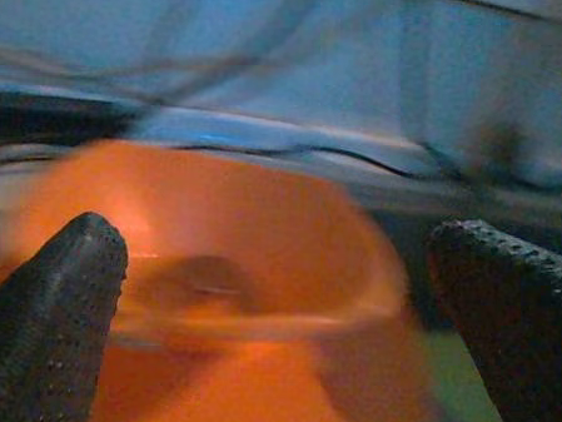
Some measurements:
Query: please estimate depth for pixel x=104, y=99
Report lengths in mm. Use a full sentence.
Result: From where the picture was taken, pixel x=104, y=99 is about 490 millimeters away.
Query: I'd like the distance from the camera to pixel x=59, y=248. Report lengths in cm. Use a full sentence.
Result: The camera sees pixel x=59, y=248 at a depth of 8 centimeters.
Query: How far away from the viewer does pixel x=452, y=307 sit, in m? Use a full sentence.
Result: Along the camera's viewing axis, pixel x=452, y=307 is 0.10 meters out.
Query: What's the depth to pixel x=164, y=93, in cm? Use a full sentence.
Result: Measured from the camera, pixel x=164, y=93 is 51 centimeters away.
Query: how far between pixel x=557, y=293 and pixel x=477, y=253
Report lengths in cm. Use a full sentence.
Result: The real-world distance between pixel x=557, y=293 and pixel x=477, y=253 is approximately 2 centimeters.
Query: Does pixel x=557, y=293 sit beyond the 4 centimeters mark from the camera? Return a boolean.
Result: true
